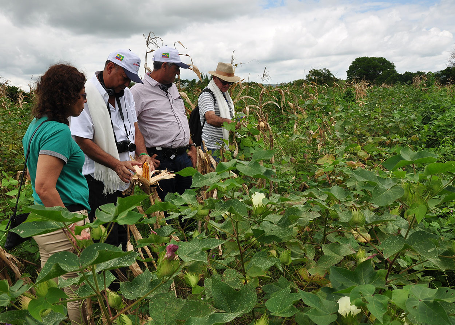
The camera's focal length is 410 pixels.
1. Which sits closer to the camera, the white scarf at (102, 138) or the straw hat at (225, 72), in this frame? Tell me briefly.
The white scarf is nearer.
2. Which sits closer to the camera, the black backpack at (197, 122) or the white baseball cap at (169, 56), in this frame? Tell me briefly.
The white baseball cap is nearer.
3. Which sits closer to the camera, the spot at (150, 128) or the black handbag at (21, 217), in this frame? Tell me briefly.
The black handbag at (21, 217) is nearer.
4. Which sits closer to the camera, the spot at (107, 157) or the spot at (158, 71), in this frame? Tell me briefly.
The spot at (107, 157) is nearer.
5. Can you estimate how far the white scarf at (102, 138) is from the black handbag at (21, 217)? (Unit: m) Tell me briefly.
That's roughly 0.68 m.
